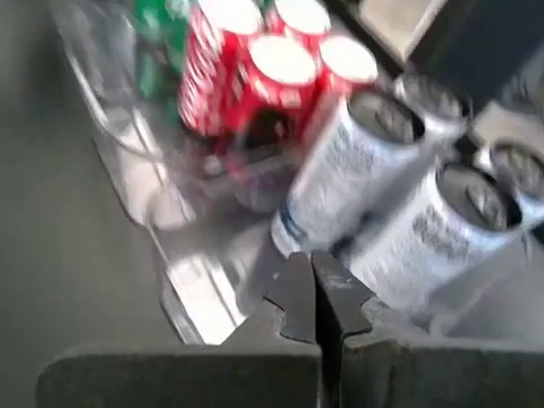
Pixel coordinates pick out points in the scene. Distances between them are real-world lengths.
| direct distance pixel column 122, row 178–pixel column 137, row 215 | 4.3cm |
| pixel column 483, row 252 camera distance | 20.0cm |
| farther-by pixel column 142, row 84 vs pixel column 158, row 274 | 12.0cm |
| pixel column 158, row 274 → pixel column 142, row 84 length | 23.2cm |
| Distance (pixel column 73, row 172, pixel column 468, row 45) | 134.8cm |
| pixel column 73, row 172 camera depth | 32.0cm |
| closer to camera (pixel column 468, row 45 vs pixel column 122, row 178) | Pixel column 122, row 178 |
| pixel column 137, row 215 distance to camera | 31.1cm |
